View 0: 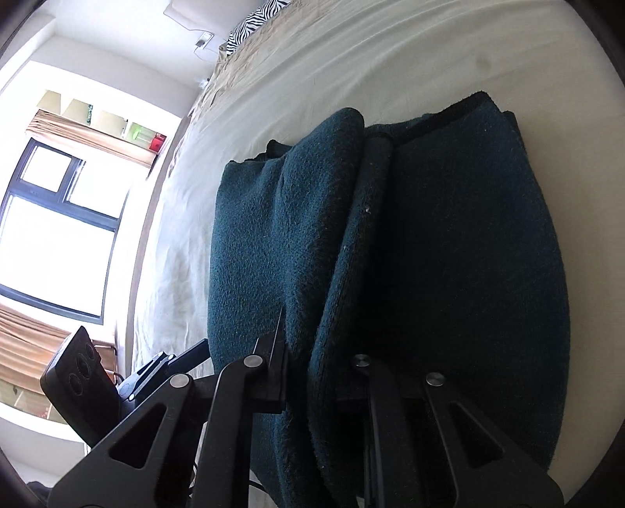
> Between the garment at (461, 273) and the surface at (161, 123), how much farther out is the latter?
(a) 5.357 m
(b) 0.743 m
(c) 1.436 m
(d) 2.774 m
c
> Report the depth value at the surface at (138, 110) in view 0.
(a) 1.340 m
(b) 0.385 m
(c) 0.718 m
a
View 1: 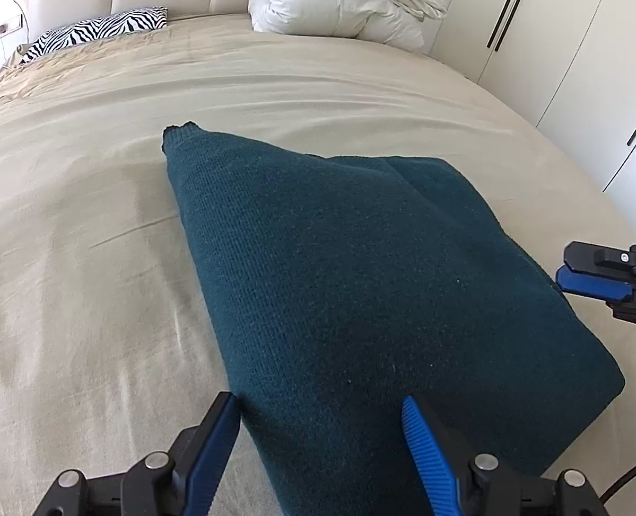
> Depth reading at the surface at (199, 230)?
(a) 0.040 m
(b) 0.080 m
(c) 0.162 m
c
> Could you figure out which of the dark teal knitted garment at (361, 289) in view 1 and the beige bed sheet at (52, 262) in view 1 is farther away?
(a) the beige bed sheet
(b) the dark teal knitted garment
a
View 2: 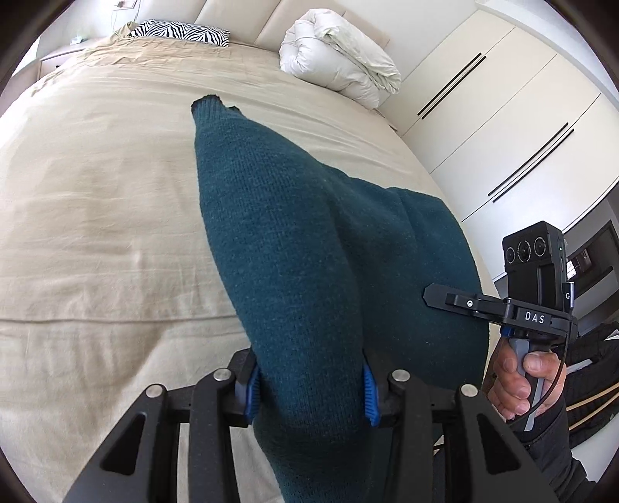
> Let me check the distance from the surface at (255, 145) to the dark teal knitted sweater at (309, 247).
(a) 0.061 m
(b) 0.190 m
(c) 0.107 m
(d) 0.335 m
a
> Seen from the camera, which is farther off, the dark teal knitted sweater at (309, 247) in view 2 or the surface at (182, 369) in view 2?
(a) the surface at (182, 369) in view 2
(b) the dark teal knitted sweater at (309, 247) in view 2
a
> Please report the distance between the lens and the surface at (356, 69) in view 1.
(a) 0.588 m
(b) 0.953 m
a
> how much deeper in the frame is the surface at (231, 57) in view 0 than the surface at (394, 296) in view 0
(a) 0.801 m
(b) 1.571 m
a
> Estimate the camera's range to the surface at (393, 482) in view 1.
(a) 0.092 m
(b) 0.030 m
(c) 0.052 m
a
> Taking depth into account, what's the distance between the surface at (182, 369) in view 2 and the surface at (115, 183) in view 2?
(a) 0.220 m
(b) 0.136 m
a
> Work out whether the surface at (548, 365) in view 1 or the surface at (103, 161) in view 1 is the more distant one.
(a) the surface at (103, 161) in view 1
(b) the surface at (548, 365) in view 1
a
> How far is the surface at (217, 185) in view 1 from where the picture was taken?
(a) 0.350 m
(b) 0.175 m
b
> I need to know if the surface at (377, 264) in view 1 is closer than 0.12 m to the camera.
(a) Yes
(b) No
b
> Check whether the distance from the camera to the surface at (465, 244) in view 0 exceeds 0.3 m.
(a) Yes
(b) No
b
